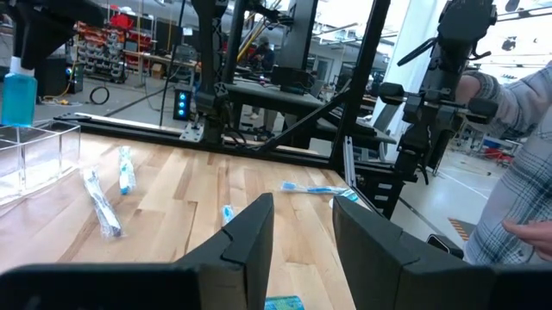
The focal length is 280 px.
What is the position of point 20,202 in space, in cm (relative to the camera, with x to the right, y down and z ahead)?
(-31.0, 5.4, 33.2)

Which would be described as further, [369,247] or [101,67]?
[101,67]

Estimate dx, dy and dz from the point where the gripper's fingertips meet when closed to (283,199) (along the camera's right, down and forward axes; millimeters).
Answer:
(-2, 50, 354)

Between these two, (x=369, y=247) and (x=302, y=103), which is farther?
(x=302, y=103)

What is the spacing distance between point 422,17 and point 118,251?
360.0 cm

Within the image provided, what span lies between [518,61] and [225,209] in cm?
424.9

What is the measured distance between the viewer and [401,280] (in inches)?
2.30

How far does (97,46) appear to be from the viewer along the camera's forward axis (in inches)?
140.61

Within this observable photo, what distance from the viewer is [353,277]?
8.5cm

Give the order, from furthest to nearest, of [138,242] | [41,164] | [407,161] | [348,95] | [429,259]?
[407,161], [348,95], [41,164], [138,242], [429,259]

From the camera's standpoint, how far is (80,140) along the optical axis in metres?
0.509

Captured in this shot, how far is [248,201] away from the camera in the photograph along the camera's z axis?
17.23 inches

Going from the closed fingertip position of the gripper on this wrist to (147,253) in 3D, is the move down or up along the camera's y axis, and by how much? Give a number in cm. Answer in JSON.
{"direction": "down", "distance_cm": 8.5}

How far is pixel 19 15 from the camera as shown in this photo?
33.4cm

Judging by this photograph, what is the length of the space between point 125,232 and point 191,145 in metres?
0.302

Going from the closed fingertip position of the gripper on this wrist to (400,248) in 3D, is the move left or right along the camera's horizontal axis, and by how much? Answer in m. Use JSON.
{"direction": "right", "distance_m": 0.018}

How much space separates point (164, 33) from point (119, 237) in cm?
403.2

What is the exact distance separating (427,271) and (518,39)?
4.480 metres

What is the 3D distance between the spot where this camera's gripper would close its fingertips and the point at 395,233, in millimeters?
42

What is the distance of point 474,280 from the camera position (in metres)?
0.039

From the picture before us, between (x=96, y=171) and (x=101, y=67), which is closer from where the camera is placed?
(x=96, y=171)

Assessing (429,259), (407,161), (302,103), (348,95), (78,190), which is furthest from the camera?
(302,103)

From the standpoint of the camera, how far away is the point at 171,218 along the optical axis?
362 mm

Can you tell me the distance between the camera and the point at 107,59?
12.035ft

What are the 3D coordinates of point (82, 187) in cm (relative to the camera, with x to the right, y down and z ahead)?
(-27.3, 4.1, 38.6)

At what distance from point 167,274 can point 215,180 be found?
0.452m

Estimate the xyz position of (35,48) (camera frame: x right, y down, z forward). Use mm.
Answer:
(-309, -139, 352)
